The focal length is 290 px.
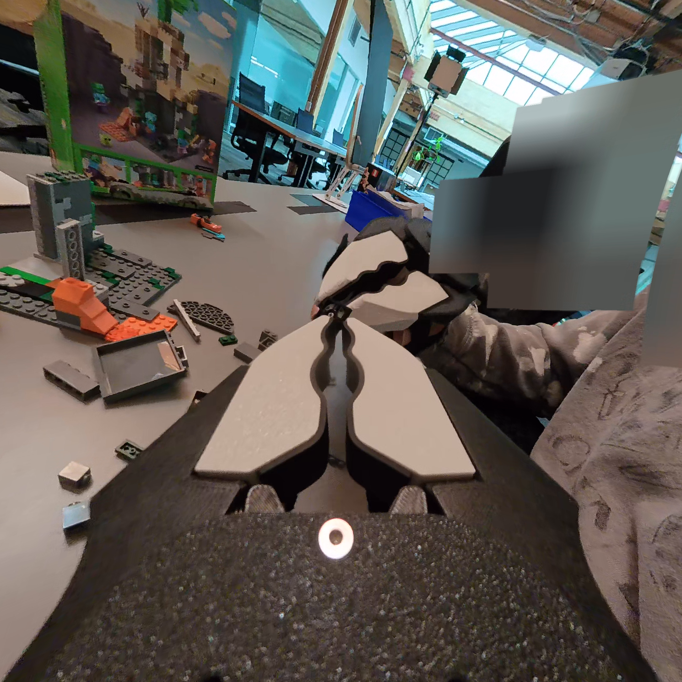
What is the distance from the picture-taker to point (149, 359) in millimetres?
217

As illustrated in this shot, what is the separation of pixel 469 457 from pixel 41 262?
0.356 m

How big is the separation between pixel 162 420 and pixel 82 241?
8.44 inches

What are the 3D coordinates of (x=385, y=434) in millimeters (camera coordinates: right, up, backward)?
(11, -24, -72)

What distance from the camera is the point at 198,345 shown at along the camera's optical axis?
26.0 centimetres

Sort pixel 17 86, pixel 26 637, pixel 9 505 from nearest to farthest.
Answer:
pixel 26 637 < pixel 9 505 < pixel 17 86

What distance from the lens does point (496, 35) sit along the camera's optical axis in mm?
4565

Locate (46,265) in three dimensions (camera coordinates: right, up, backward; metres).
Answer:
(-0.255, 0.065, -0.248)

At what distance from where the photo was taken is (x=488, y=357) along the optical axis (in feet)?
1.030

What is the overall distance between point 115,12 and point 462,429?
52.8cm

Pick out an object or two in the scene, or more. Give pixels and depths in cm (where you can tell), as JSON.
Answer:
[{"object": "orange block", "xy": [79, 306], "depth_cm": 20.6}, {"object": "green lego box", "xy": [140, 103], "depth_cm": 36.9}, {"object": "grey tower", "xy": [59, 214]}]

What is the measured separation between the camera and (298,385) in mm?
87

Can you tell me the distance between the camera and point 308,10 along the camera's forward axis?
4.754 m

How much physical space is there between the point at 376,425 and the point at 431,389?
23mm

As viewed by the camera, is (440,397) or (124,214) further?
(124,214)

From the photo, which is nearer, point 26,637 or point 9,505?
point 26,637

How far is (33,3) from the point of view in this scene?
279 mm

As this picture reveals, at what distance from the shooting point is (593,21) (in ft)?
10.983
